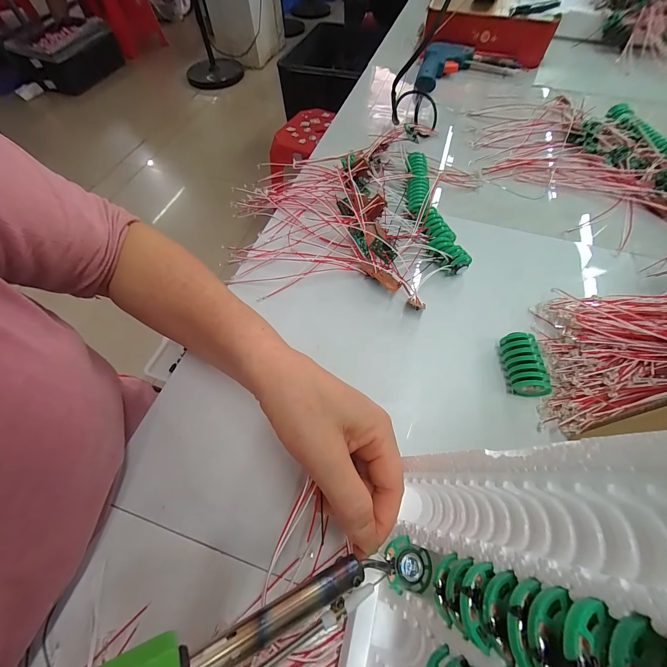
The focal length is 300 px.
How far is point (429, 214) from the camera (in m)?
0.348
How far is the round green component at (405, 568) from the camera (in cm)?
17.3
